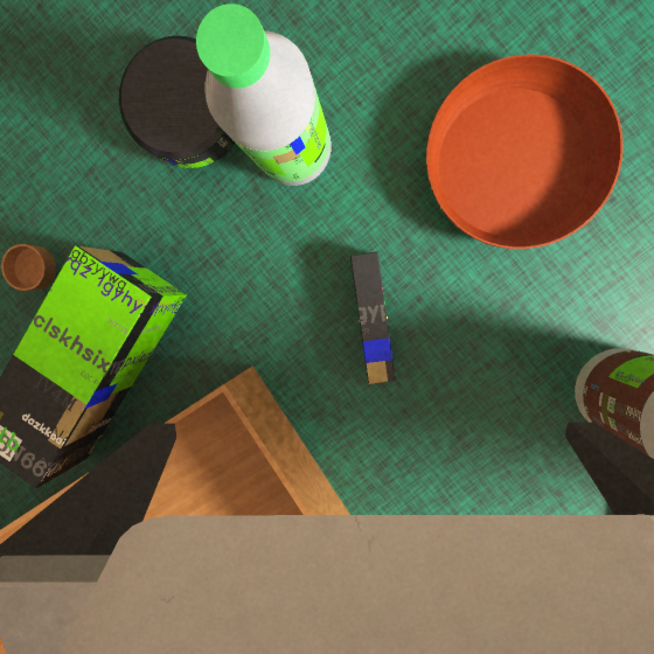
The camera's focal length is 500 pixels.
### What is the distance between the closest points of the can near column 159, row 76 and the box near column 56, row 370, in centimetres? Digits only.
7.9

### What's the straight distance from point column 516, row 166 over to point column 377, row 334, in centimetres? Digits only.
15.8

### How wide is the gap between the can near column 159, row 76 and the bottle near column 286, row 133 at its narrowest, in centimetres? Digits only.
1.2

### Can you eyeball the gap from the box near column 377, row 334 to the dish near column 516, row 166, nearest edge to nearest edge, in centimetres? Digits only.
5.2

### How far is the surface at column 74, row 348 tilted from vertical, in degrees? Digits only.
90

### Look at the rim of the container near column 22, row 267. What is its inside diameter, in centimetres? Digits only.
3.3

